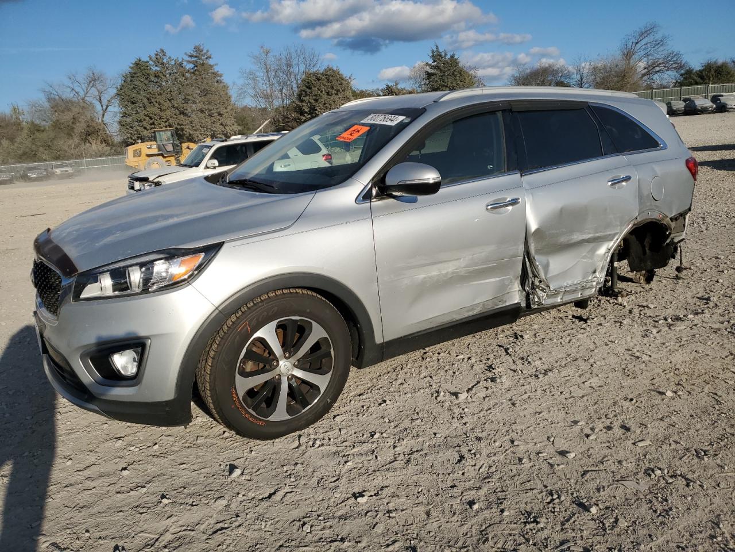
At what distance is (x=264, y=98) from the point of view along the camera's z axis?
4875 centimetres

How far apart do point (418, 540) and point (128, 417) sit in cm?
154

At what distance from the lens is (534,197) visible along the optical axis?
377cm

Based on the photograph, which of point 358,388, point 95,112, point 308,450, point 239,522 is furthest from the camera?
point 95,112

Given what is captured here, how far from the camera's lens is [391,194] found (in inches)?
129

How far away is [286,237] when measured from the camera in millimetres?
2939

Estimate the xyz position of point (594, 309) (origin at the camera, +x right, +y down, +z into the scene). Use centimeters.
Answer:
(202, 29, 493)

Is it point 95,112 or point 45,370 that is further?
point 95,112

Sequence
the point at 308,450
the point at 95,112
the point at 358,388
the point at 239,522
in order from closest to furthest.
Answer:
the point at 239,522 → the point at 308,450 → the point at 358,388 → the point at 95,112

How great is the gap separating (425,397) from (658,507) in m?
1.45

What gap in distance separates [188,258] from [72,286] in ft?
1.98

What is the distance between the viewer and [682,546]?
7.30 ft

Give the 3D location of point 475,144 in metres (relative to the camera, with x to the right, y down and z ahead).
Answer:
(0.73, -0.88, 3.74)

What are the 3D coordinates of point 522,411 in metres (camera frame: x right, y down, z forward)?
(0.93, 0.81, 3.32)

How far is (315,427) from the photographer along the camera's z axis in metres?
3.27

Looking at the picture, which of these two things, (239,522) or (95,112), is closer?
(239,522)

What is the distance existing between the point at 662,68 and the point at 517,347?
72198mm

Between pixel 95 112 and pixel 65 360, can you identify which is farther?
pixel 95 112

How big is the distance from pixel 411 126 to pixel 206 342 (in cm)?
181

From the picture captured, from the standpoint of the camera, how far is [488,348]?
4.25 m

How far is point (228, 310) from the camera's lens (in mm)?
2754

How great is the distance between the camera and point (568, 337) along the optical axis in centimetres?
435

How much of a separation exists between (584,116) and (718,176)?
33.3ft
